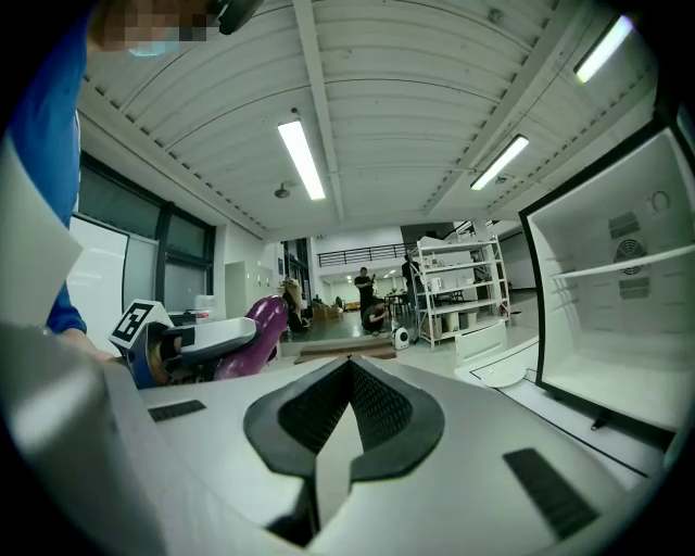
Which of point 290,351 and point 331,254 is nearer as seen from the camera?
point 290,351

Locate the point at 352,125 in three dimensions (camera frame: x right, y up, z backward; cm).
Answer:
(2.0, 158.5, -138.9)

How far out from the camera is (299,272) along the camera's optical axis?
415.6cm

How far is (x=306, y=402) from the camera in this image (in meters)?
0.07

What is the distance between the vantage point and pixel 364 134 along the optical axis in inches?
59.77

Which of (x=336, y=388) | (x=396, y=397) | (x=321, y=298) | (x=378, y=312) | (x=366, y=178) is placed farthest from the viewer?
(x=321, y=298)

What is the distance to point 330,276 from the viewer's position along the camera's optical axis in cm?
443.1

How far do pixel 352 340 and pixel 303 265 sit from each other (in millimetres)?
2273

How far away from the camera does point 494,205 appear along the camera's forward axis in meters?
3.00

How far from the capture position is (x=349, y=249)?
14.607 feet

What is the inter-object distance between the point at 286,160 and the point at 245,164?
0.53 m

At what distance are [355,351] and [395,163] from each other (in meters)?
3.18

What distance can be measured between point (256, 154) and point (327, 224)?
6.675 ft

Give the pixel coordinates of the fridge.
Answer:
[619, 314]

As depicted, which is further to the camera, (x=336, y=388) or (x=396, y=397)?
(x=336, y=388)

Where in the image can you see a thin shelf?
[656,258]

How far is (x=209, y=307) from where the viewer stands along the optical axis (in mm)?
1651

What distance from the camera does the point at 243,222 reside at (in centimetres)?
272.0

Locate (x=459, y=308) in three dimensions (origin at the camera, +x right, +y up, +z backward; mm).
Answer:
(1998, -631, -2645)
